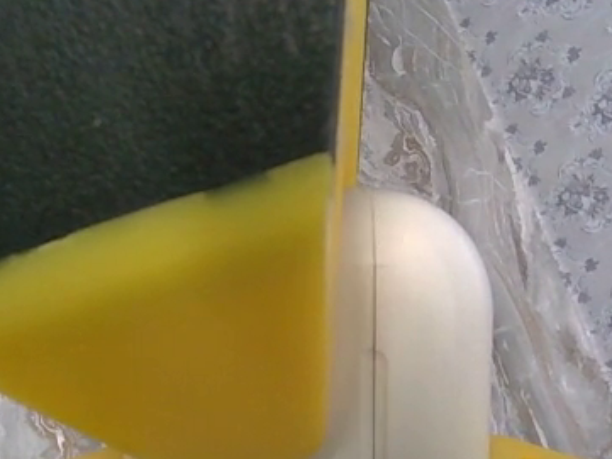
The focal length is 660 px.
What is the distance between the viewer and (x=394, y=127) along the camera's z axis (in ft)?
1.719

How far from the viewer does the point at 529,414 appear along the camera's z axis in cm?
49.7

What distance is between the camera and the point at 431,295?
73 mm

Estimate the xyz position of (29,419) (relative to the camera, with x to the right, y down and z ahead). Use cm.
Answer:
(-12.8, 8.8, 30.4)

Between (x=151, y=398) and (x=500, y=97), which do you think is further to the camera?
(x=500, y=97)

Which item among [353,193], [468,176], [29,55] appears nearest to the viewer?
[29,55]

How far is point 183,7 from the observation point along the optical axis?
4.5cm

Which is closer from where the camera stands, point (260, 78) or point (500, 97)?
point (260, 78)

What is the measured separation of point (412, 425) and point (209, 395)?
2.5cm

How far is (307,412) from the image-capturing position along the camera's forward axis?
0.219 ft

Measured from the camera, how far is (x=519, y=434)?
0.484 meters

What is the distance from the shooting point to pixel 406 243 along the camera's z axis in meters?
0.074

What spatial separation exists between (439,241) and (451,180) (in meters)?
0.480

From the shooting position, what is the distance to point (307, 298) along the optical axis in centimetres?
5.8

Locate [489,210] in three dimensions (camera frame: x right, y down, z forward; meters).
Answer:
(0.153, -0.016, 0.556)

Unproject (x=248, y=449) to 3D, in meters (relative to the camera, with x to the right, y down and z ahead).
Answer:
(-0.006, 0.023, 0.068)

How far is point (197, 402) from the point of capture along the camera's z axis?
62mm

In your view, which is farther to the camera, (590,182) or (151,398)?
(590,182)

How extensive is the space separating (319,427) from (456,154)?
0.512 m

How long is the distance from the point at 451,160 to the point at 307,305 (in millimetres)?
512

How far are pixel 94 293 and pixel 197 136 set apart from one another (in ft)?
0.048

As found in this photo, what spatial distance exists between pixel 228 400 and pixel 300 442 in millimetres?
11

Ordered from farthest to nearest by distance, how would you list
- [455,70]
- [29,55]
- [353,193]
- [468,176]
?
[455,70]
[468,176]
[353,193]
[29,55]
